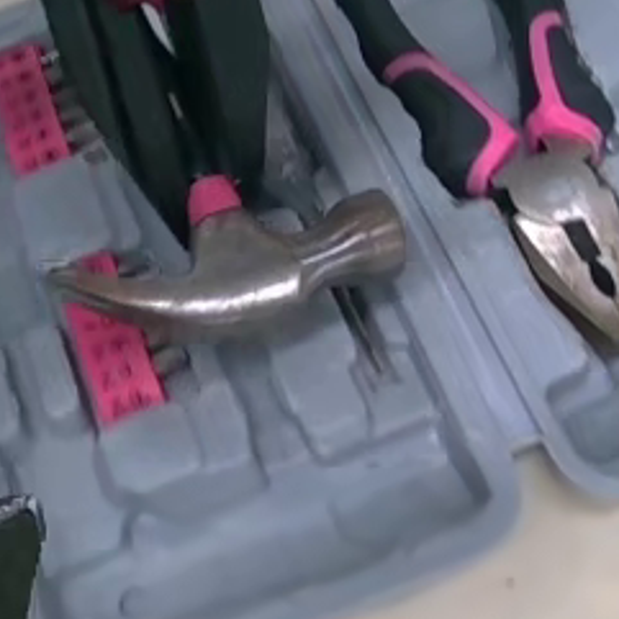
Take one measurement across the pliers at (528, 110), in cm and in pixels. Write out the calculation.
True size ≈ 4.8 cm
Endpoints: (423, 157), (592, 82)
Size in the image = sqrt((592 - 423)^2 + (157 - 82)^2) = 185 px
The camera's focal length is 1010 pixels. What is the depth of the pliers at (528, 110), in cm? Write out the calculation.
Distance from the camera = focal length * true size / size in the image = 1010 * 4.8 / 185 = 26.2 cm
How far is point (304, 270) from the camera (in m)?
0.212
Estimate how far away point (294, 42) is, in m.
0.283
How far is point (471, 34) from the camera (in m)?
0.284
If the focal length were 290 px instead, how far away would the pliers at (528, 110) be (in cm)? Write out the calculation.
Distance from the camera = focal length * true size / size in the image = 290 * 4.8 / 185 = 7.5 cm
